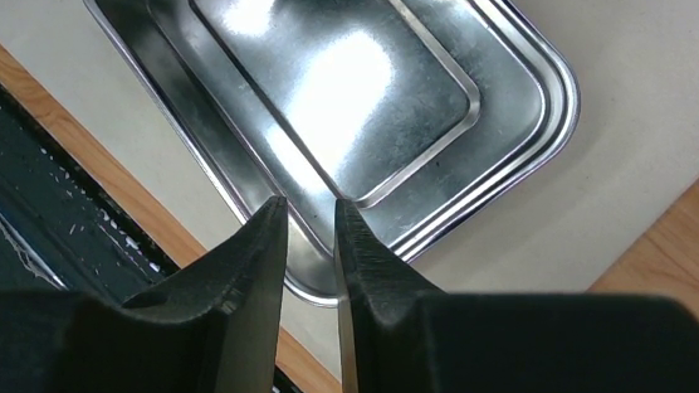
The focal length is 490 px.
**Question:** How far is the shiny steel tray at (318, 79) from where the fingertips are? Round it.
**Answer:** 0.14 m

